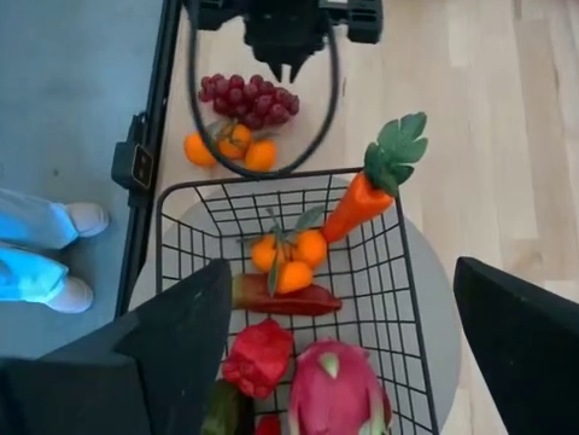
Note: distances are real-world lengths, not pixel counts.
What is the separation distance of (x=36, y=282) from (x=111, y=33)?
0.863 meters

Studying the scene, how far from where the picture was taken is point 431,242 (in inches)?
18.55

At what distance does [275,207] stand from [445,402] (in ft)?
0.954

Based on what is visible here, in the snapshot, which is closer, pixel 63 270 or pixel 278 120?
pixel 278 120

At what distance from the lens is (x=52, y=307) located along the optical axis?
1.102m

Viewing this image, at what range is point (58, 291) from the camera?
1.042 metres

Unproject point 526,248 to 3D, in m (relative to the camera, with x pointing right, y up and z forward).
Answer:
(0.286, -0.037, 0.466)

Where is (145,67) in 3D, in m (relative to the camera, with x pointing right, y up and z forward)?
(-0.475, 0.496, 1.298)

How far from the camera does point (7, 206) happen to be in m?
0.929

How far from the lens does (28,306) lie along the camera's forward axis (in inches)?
43.48

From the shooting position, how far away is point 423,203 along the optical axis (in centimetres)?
48.4

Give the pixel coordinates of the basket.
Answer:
[173,224]

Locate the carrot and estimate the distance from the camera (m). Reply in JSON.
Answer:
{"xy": [361, 198], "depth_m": 0.345}

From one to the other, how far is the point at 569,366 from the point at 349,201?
11.86 inches

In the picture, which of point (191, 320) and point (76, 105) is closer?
point (191, 320)

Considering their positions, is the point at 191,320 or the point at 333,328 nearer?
the point at 191,320

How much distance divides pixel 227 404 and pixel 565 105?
55.5 centimetres

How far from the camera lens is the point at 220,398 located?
36.3 cm

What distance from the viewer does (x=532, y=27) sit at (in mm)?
549
